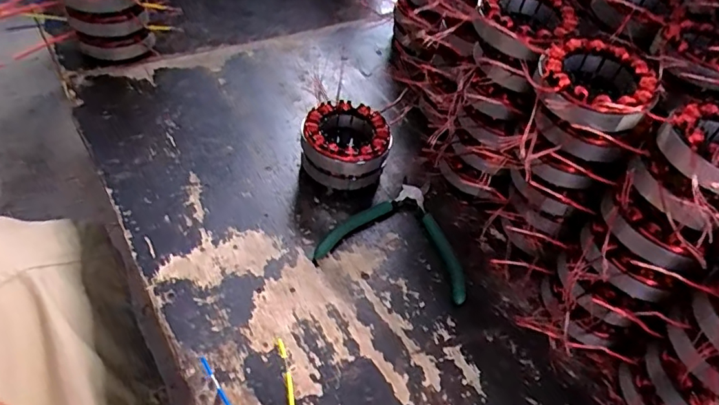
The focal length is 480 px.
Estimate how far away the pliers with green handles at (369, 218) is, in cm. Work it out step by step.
Opposite edges: (313, 250), (466, 297)
Actual span ≈ 15.4 cm
Apparent span = √((466 - 313)² + (297 - 250)²) = 160 px
Depth = focal length · actual span / apparent span = 480 · 15.4 / 160 = 46.2 cm
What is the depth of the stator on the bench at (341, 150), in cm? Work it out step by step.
Opposite edges: (300, 143), (392, 143)
Actual span ≈ 9.4 cm
Apparent span = 392 - 300 = 92 px
Depth = focal length · actual span / apparent span = 480 · 9.4 / 92 = 49.0 cm
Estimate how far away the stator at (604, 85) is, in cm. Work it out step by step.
Opposite edges: (536, 86), (658, 86)
Actual span ≈ 9.4 cm
Apparent span = 658 - 536 = 122 px
Depth = focal length · actual span / apparent span = 480 · 9.4 / 122 = 37.0 cm
